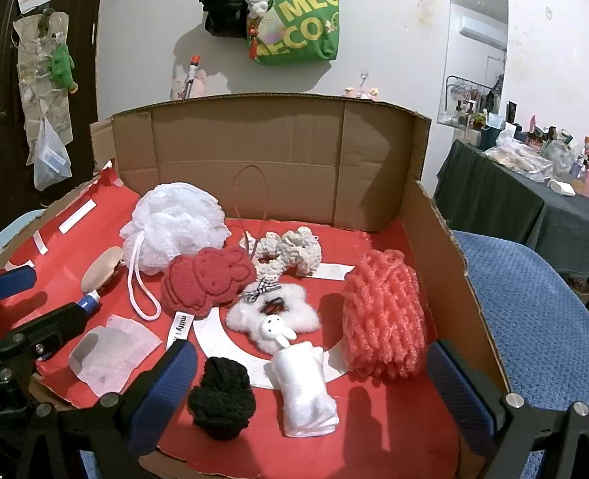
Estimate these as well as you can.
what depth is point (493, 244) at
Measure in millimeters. 300 mm
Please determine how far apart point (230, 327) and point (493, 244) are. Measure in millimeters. 334 mm
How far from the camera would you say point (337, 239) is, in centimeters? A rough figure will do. 28 cm
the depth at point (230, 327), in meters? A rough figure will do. 0.18 m
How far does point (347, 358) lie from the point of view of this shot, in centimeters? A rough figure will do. 15 cm
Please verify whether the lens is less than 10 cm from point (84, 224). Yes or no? No
